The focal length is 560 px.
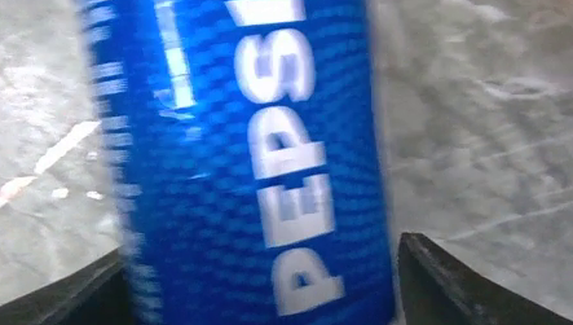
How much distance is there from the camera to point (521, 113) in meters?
0.149

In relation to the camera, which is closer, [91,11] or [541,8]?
[91,11]

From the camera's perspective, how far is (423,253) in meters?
0.125

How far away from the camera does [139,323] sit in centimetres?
10.7

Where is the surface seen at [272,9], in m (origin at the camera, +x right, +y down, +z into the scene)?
(-0.002, -0.024, 0.089)

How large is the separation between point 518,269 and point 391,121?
0.190ft

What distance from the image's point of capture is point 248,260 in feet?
0.315

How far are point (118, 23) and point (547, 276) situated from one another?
13.5cm

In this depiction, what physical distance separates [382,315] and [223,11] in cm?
6.5

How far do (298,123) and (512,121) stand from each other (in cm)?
8.2

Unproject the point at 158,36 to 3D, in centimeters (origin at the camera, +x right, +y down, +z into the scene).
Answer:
(-2.0, -2.0, 9.1)

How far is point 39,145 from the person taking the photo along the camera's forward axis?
0.148 meters

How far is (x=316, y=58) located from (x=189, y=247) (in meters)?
0.038

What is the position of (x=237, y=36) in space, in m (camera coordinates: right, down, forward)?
(-0.008, -0.020, 0.090)

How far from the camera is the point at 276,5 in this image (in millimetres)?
89

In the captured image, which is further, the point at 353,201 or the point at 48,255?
the point at 48,255

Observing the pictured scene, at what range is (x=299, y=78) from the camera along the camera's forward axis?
0.092 meters

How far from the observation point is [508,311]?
0.089 meters

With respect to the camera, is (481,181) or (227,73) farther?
(481,181)

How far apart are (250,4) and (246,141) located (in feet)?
0.071

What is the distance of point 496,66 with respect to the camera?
0.481 ft
